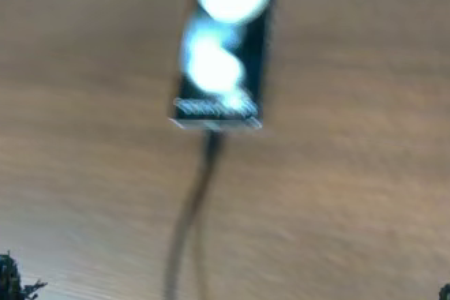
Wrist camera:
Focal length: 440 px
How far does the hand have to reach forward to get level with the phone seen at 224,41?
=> Close to 27.9 cm.
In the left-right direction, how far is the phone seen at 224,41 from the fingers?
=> Probably 1.3 cm to the left.
